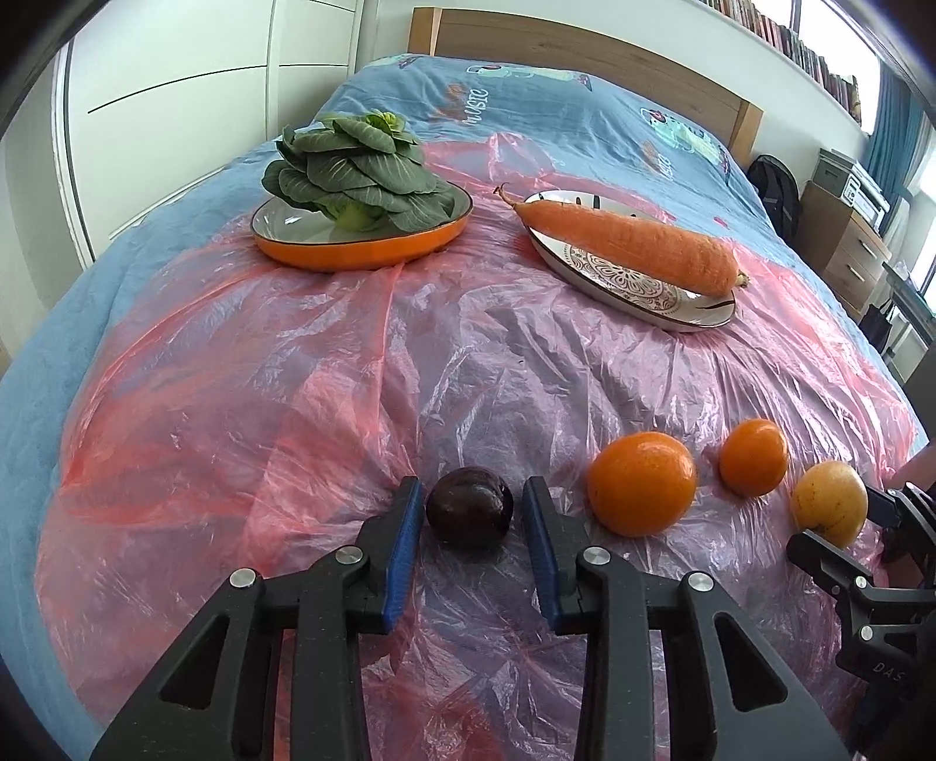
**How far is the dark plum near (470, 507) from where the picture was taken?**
In this image, the depth of the dark plum near (470, 507) is roughly 10.1 cm.

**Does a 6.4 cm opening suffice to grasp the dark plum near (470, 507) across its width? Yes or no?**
Yes.

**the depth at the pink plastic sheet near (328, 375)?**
The camera sees the pink plastic sheet near (328, 375) at a depth of 12.8 cm.

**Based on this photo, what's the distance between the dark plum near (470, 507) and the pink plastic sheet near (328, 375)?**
Straight-line distance, the dark plum near (470, 507) to the pink plastic sheet near (328, 375): 7.2 cm.

